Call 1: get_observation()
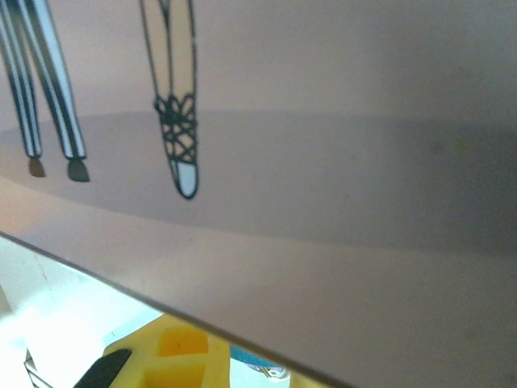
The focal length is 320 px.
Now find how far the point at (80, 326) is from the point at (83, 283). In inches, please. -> 3.1 inches
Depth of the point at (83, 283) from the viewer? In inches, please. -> 11.6 inches
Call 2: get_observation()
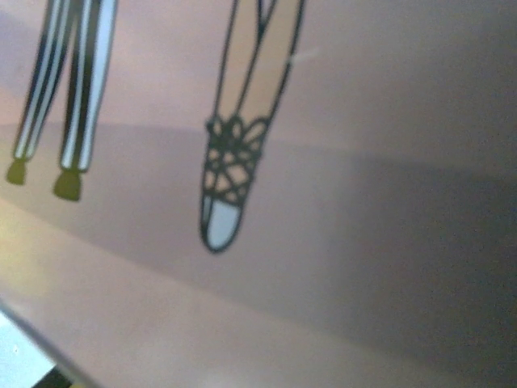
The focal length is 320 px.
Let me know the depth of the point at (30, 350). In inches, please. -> 8.0 inches
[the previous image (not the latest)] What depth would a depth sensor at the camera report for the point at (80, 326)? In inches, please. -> 13.4 inches
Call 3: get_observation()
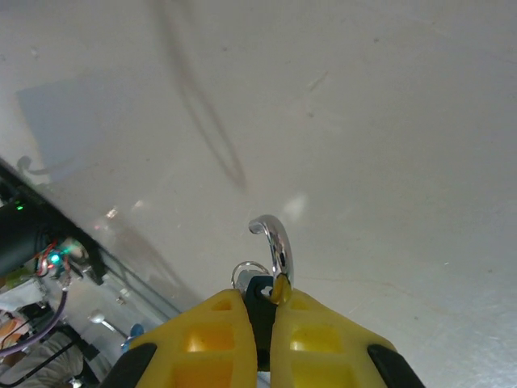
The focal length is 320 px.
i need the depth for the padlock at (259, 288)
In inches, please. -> 3.7 inches
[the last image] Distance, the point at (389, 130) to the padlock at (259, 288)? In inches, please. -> 2.2 inches
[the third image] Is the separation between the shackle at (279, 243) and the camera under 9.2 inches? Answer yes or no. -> Yes
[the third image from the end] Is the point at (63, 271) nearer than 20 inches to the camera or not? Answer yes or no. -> Yes
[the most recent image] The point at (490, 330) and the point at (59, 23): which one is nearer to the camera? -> The point at (490, 330)
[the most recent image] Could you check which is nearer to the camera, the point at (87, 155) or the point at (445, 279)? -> The point at (445, 279)
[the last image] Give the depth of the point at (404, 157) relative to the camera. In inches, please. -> 3.2 inches
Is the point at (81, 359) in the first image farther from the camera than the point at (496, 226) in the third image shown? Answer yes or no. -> Yes
